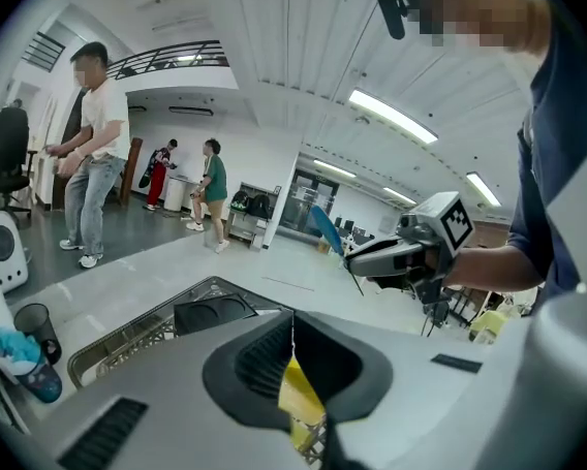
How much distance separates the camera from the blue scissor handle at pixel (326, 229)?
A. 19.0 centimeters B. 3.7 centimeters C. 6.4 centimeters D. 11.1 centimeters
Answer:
A
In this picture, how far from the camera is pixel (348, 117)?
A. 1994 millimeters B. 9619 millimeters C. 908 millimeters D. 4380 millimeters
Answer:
A
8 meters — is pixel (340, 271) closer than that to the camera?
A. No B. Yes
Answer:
B
